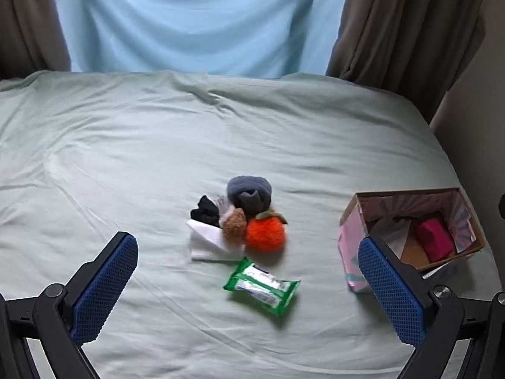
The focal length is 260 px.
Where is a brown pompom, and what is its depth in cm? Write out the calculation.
Pixel: (235, 224)
Opposite edges: (234, 208), (234, 244)
Size in pixels = 244 - 208 = 36 px
Physical size ≈ 6.5 cm
Depth = focal length * physical size / size in pixels = 260 * 6.5 / 36 = 46.9 cm
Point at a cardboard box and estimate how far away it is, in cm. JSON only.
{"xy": [371, 204], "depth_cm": 48.4}
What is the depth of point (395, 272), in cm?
8.0
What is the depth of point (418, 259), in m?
0.469
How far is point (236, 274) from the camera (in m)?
0.423
